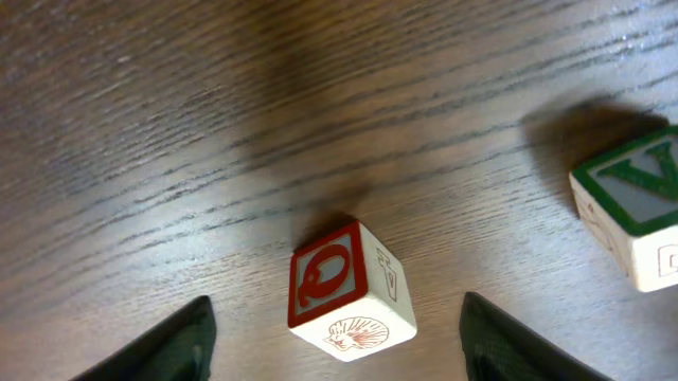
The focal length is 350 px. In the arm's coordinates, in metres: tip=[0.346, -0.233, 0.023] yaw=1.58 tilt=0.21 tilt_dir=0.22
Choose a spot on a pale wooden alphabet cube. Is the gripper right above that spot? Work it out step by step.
Pale wooden alphabet cube: at (350, 312)
Where the gripper would land: (335, 302)
Offset right in the picture: about 0.004 m
Offset up in the picture: about 0.000 m
Picture right, in the arm's axes = (cos(yaw), sin(yaw)) = (cos(1.58), sin(1.58)) = (-0.009, 1.000)
Picture up, in the arm's axes = (-sin(yaw), cos(yaw)) = (-1.000, -0.009)
Move = offset right * picture right + offset up * picture up = 0.004 * (-0.009, 1.000) + 0.000 * (-1.000, -0.009) = (0.000, 0.004) m
Target = tip + move = (0.346, -0.233) + (0.000, 0.004) = (0.346, -0.229) m
Length of the move = sqrt(0.000^2 + 0.004^2) = 0.004 m
Lined up (within 0.02 m)? 0.004 < 0.02, so yes
